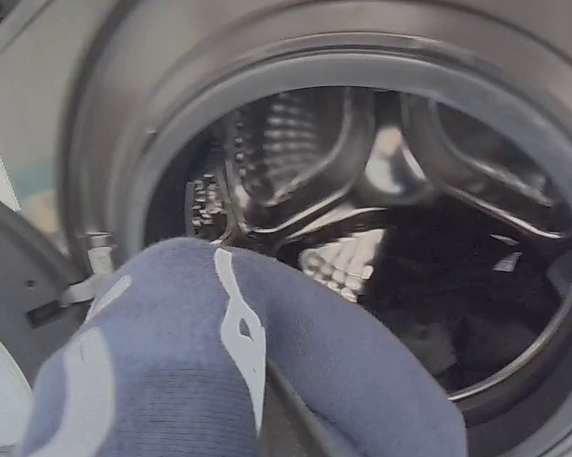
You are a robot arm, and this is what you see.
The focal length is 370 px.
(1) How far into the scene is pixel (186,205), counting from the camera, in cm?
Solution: 28.4 centimeters
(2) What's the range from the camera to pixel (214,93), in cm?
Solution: 17.8 centimeters
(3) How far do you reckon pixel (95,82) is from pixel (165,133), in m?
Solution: 0.065 meters
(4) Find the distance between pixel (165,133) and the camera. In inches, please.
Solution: 7.9 inches
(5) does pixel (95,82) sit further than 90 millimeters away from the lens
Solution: yes
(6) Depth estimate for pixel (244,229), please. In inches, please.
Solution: 22.9 inches
